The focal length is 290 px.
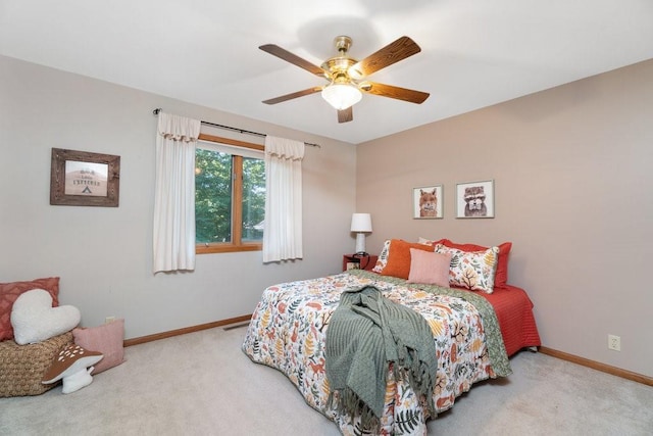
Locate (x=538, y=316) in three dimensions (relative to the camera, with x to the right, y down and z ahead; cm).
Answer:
(205, 95, 281)

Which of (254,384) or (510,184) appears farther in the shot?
(510,184)

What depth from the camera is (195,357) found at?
2594 millimetres

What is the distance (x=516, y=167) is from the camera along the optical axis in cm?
298

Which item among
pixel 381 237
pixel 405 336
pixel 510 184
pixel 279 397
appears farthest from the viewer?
pixel 381 237

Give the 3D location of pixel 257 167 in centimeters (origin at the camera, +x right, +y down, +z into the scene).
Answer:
(-89, -64, 375)

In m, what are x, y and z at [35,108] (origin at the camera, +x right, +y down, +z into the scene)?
(-2.44, -0.91, 2.43)

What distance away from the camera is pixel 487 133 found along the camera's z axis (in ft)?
10.5

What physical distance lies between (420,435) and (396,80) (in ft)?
8.56

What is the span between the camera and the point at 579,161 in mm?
2596

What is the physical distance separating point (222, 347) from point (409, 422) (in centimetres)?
195

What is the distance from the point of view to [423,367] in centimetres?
158

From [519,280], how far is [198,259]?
3414 mm

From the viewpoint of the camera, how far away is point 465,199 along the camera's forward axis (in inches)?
133

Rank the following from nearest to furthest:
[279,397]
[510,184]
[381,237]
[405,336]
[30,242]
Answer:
[405,336] → [279,397] → [30,242] → [510,184] → [381,237]

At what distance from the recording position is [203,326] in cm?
328

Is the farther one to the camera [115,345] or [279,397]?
[115,345]

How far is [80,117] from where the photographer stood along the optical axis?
8.58 feet

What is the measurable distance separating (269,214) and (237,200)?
0.43 metres

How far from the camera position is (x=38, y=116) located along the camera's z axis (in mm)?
2443

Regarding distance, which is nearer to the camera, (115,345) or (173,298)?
(115,345)

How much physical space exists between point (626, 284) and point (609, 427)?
118 centimetres

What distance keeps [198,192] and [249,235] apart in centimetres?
81
